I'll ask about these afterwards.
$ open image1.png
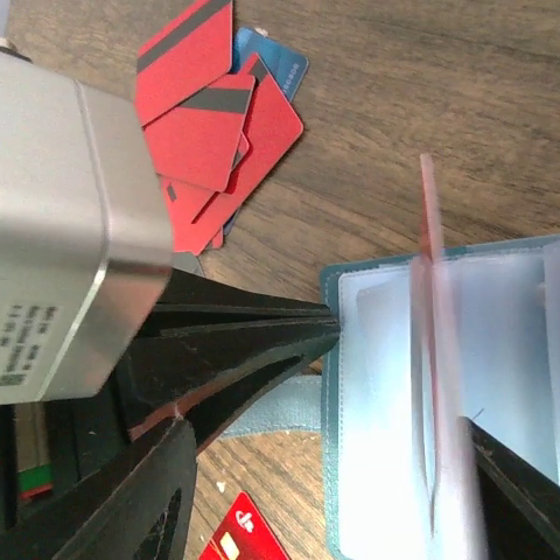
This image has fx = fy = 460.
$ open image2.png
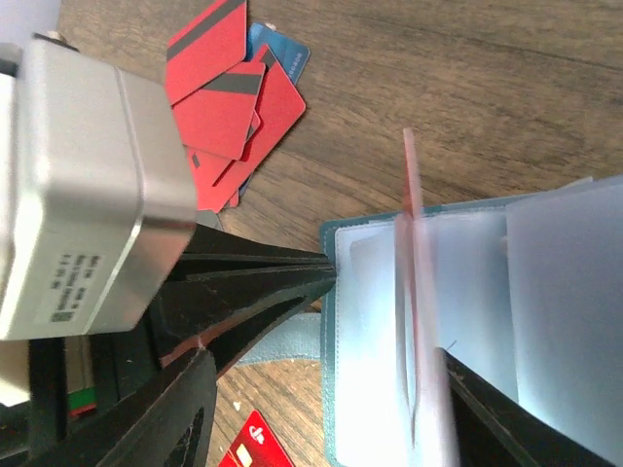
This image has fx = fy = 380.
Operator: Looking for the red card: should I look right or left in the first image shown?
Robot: left
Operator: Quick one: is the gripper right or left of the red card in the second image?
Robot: right
